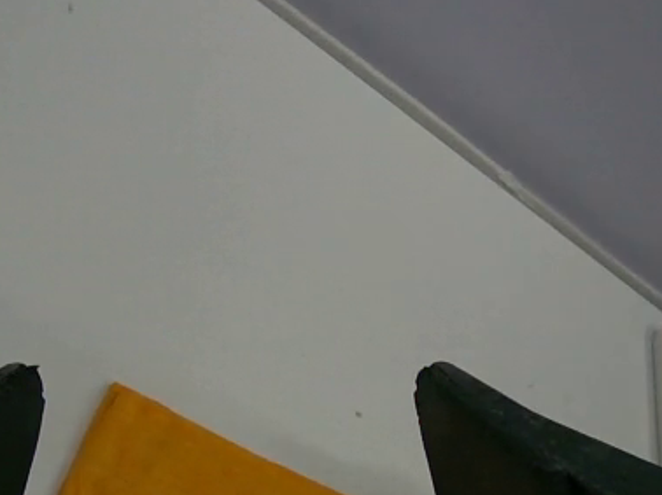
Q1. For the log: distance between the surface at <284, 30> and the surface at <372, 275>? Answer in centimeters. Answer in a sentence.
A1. In the real scene, the surface at <284, 30> and the surface at <372, 275> are separated by 23.0 centimeters, point to point.

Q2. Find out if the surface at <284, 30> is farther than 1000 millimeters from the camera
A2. no

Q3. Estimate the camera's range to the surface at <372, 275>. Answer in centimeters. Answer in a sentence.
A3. The z-distance from the camera to the surface at <372, 275> is 52.9 centimeters.

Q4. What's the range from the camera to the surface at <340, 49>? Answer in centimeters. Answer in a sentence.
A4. In camera coordinates, the surface at <340, 49> has a depth of 64.2 centimeters.

